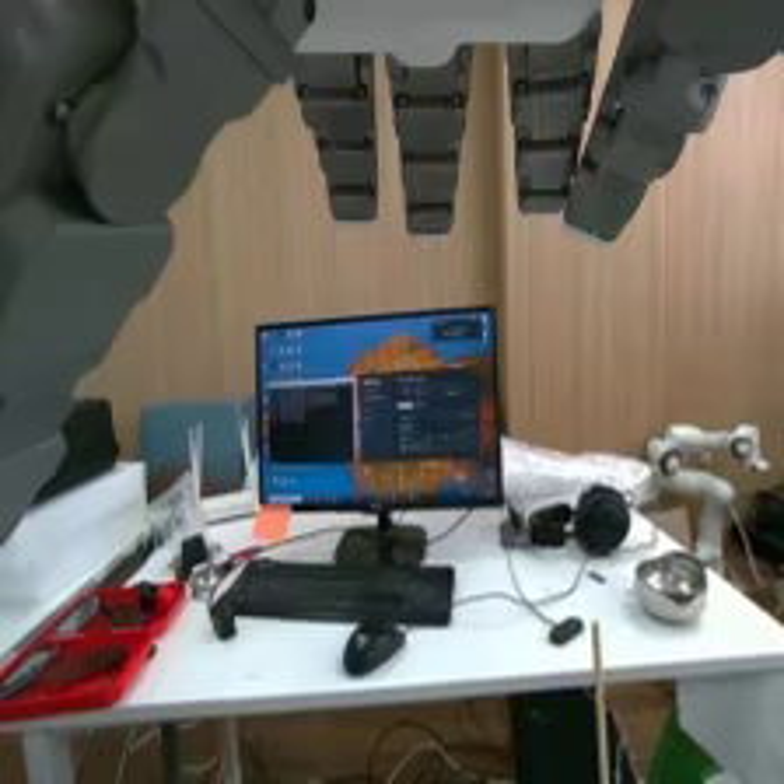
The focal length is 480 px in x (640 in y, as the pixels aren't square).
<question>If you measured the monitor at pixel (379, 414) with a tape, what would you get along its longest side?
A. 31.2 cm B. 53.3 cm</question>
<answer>B</answer>
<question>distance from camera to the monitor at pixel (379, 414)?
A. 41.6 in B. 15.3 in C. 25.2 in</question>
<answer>A</answer>
